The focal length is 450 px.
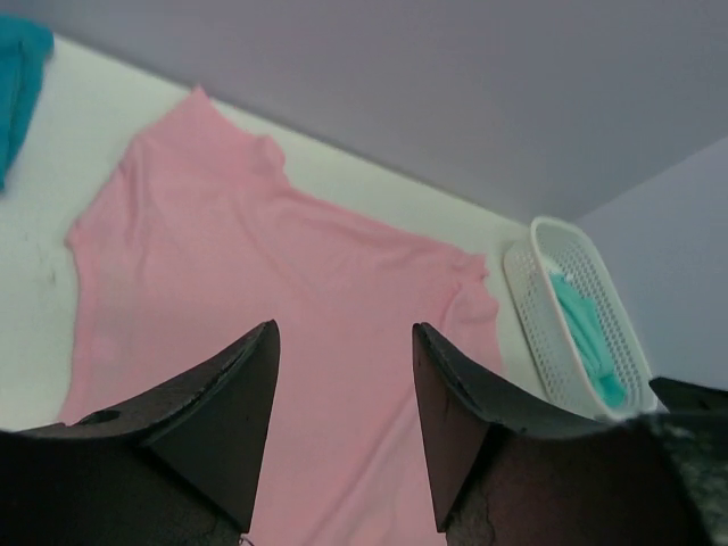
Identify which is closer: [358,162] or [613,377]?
[358,162]

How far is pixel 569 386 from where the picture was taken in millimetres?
672

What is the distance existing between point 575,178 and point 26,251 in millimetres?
814

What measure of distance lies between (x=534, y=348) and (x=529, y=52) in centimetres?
44.3

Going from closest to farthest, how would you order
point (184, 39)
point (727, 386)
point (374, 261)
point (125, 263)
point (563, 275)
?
point (125, 263) < point (184, 39) < point (374, 261) < point (727, 386) < point (563, 275)

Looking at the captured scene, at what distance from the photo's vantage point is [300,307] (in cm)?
50.8

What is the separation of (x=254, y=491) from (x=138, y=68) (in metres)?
0.554

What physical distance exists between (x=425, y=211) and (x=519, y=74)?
0.239m

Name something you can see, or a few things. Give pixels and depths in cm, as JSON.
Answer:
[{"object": "basket", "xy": [535, 296], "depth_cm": 73.0}, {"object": "pink t-shirt", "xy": [284, 262], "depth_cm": 52.2}]

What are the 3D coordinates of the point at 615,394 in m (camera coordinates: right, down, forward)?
(0.452, 0.206, 0.788)

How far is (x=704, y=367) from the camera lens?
2.400 feet

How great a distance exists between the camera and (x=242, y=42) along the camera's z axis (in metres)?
0.512

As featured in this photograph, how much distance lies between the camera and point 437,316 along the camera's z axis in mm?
651

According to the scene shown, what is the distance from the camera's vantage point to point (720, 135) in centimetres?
73.3

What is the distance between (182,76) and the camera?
54.6cm

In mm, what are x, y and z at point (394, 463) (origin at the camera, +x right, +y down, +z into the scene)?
(36, 205, 493)

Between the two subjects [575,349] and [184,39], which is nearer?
[184,39]

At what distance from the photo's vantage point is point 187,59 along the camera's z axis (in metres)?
0.527
